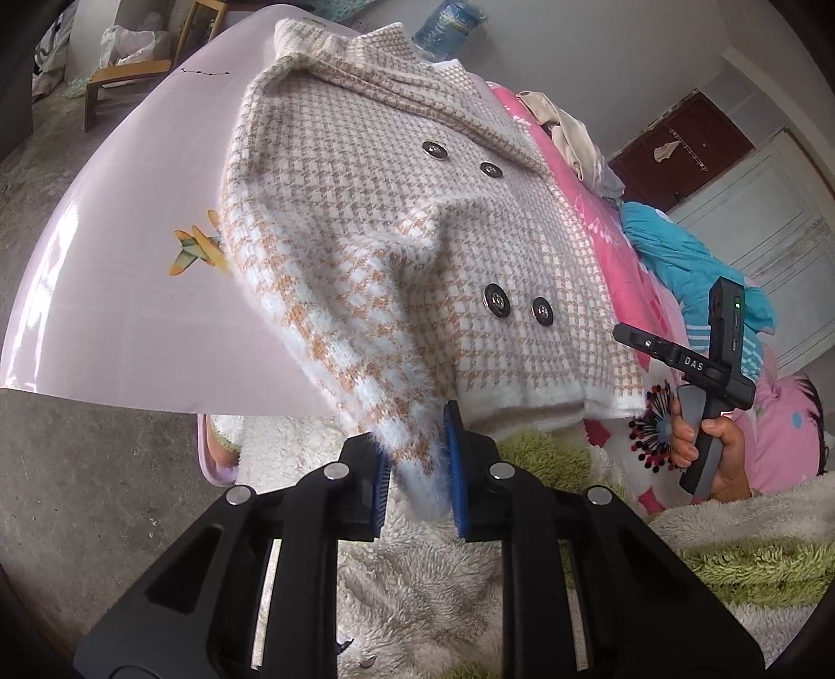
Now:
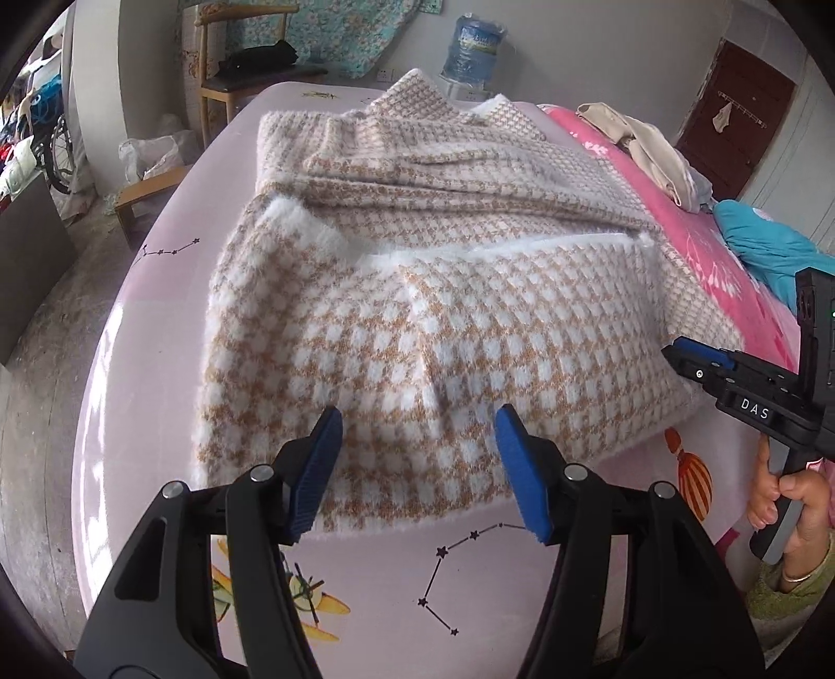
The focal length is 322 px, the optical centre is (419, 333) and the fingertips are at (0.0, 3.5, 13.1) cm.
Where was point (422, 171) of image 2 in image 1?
[388, 79]
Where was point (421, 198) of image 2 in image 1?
[382, 94]
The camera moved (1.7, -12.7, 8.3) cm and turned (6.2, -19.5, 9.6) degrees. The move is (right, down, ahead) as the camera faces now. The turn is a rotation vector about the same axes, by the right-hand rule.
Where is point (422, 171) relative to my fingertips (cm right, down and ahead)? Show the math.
Match in image 1: (388, 79)
Lens distortion: too large to triangulate
Depth ≈ 22.8 cm
Right of the camera ≈ 0.3 cm
Down from the camera ≈ -12.7 cm
Offset = (right, down, depth) - fingertips = (0.3, -12.7, 22.8) - (0.0, 3.5, 13.1) = (0.3, -16.2, 9.7) cm
Is that point where the fingertips would close? no
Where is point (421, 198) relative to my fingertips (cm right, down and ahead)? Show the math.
Match in image 1: (382, 94)
Lens distortion: too large to triangulate
Depth ≈ 22.7 cm
Right of the camera ≈ 0.2 cm
Down from the camera ≈ -10.1 cm
Offset = (right, down, depth) - fingertips = (0.2, -10.1, 22.7) - (0.0, 3.5, 13.1) = (0.2, -13.6, 9.6) cm
Is that point where the fingertips would close? no
